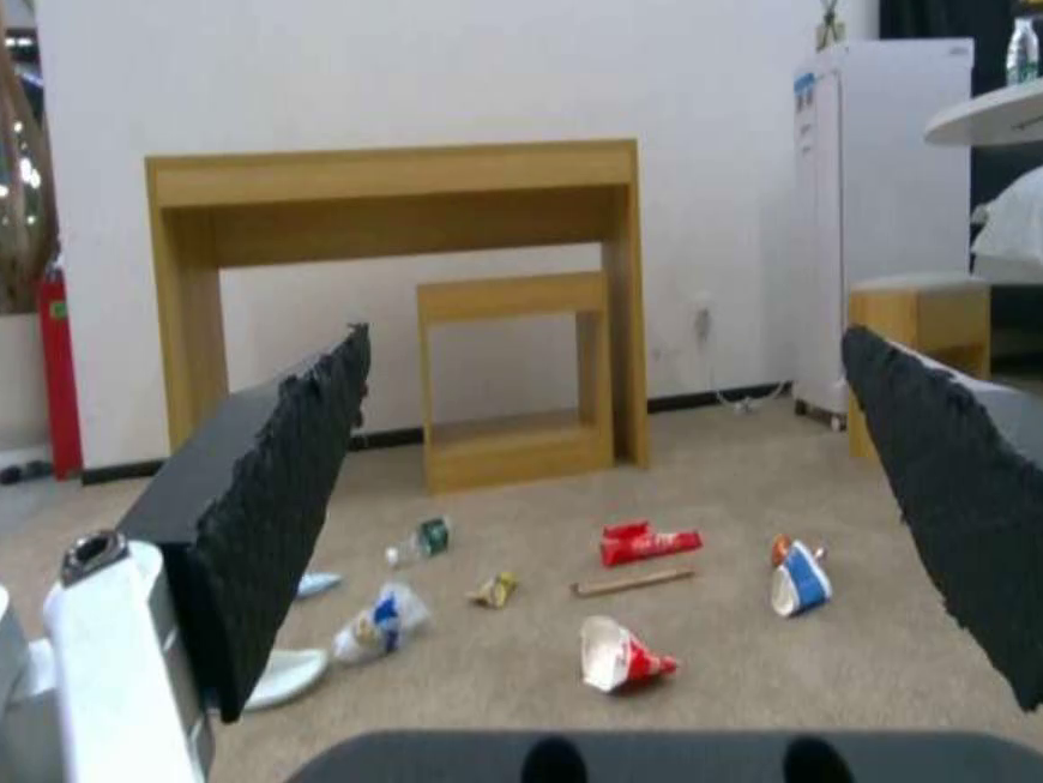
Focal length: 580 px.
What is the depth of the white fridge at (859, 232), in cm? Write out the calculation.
Actual size: about 61.6 cm
Opposite edges: (794, 231), (968, 235)
Apparent size = sqrt((968 - 794)^2 + (235 - 231)^2) = 174 px
Distance from the camera = focal length * actual size / apparent size = 580 * 61.6 / 174 = 205.3 cm
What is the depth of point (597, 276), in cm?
181.2
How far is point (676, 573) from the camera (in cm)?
118.1
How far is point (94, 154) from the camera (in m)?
2.044
